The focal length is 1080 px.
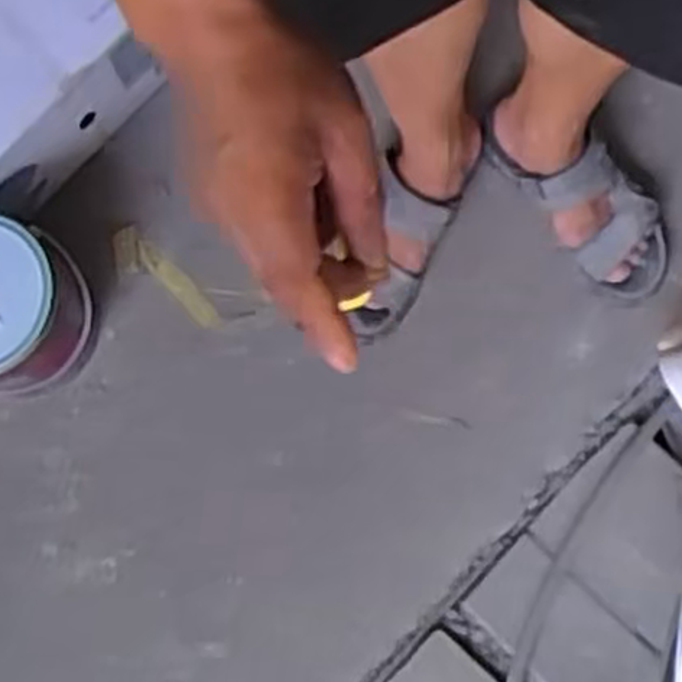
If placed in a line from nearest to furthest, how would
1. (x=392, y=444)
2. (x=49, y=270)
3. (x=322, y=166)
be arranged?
(x=322, y=166), (x=49, y=270), (x=392, y=444)

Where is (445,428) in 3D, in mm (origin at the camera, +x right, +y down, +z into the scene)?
(110, 92, 1135)

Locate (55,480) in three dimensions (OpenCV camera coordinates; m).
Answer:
(-0.299, 0.146, 1.135)

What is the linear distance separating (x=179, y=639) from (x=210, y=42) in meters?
0.843

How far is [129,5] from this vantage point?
1.365 ft

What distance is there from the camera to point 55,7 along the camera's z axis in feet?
3.410

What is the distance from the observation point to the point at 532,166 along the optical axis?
1.110 m

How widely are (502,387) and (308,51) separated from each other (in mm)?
775

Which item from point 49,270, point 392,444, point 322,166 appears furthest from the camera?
point 392,444

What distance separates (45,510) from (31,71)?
0.445 metres

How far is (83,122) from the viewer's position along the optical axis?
44.02 inches

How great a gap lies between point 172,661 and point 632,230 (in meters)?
0.651

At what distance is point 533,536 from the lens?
3.651ft

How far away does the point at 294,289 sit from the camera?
1.311ft

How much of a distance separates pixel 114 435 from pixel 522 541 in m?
0.443

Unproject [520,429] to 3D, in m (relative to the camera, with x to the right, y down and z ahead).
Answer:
(0.190, 0.094, 1.138)

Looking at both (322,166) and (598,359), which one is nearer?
(322,166)

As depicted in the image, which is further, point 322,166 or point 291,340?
point 291,340

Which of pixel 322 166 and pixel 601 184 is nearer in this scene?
pixel 322 166

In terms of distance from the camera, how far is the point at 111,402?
116.0 cm

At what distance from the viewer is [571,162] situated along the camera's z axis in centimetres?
109.1

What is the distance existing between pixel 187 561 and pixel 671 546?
0.502m

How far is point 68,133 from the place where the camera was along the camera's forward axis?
1.118m
